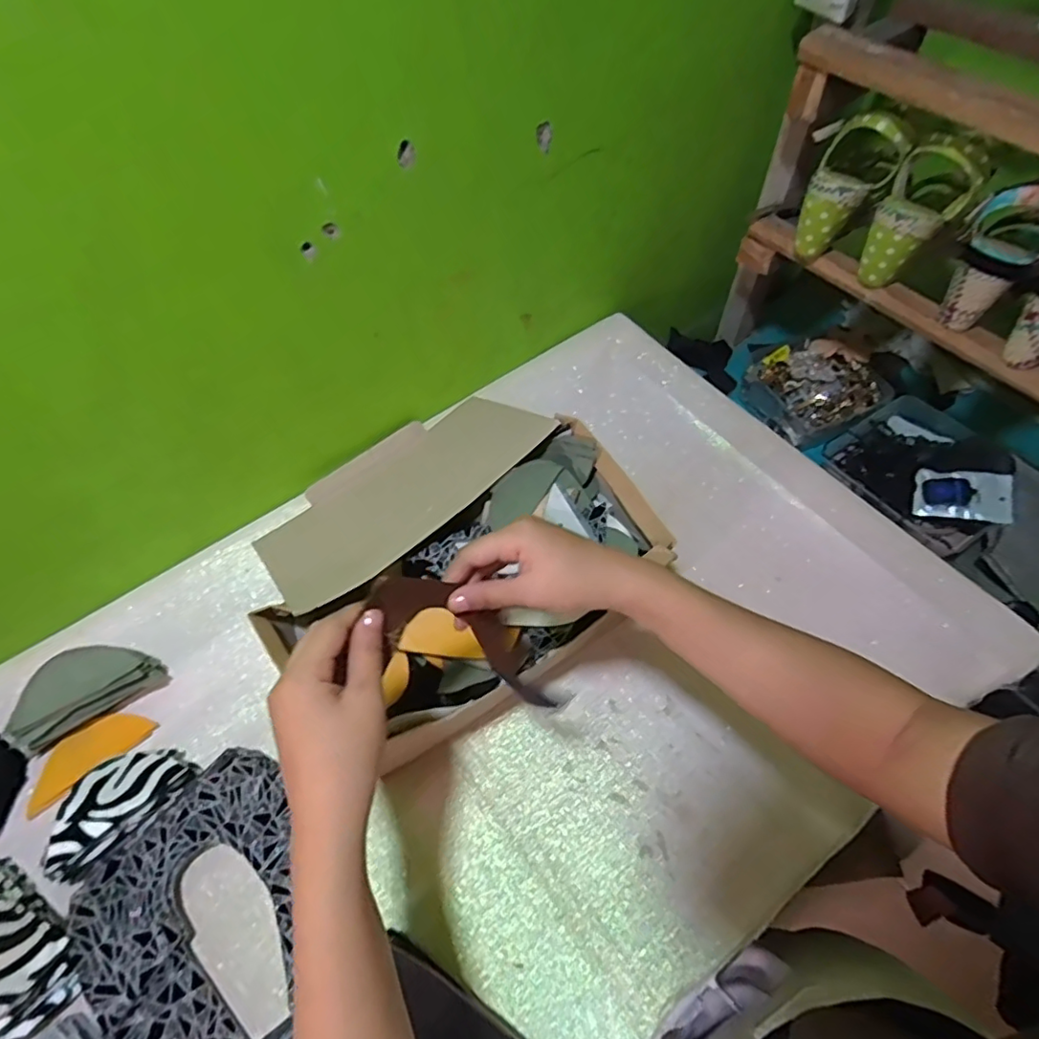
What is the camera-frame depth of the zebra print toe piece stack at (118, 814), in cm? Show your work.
Edges: (45, 876), (183, 752)
Real span across the line of sight ≈ 15.8 cm
Span in the image = √((183 - 45)² + (876 - 752)²) = 186 px
Focal length ≈ 590 px
Depth = focal length × real span / span in the image = 590 × 15.8 / 186 = 50.1 cm
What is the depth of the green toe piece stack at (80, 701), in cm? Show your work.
Edges: (0, 736), (148, 654)
Real span across the line of sight ≈ 16.0 cm
Span in the image = √((148 - 0)² + (736 - 654)²) = 169 px
Depth = focal length × real span / span in the image = 590 × 16.0 / 169 = 55.9 cm
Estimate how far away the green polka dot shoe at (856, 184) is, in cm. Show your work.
Edges: (890, 113), (801, 262)
Real span across the line of sight ≈ 19.7 cm
Span in the image = √((890 - 801)² + (262 - 113)²) = 174 px
Depth = focal length × real span / span in the image = 590 × 19.7 / 174 = 66.8 cm
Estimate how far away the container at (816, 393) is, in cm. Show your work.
Edges: (759, 419), (857, 354)
Real span across the line of sight ≈ 17.4 cm
Span in the image = √((857 - 759)² + (419 - 354)²) = 118 px
Depth = focal length × real span / span in the image = 590 × 17.4 / 118 = 87.0 cm
